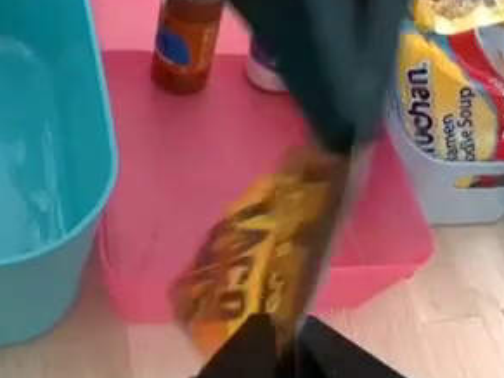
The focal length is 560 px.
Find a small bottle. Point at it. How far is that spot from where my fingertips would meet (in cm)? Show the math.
Where the fingertips would meet: pixel (277, 333), depth ≈ 10.9 cm
Small bottle: pixel (191, 13), depth ≈ 37.0 cm
Forward = object depth − fingertip depth = 37.0 − 10.9 = 26.1 cm
Right of the fingertips ≈ -3.1 cm
Down from the fingertips ≈ -16.8 cm
Straight-line distance = √(forward² + right² + down²) = √(26.1² + (-3.1)² + (-16.8)²) = 31.2 cm
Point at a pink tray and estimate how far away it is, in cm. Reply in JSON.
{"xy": [203, 141], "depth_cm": 41.2}
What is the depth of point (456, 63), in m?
0.302
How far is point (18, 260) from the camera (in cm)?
20.3
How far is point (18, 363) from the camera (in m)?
0.302
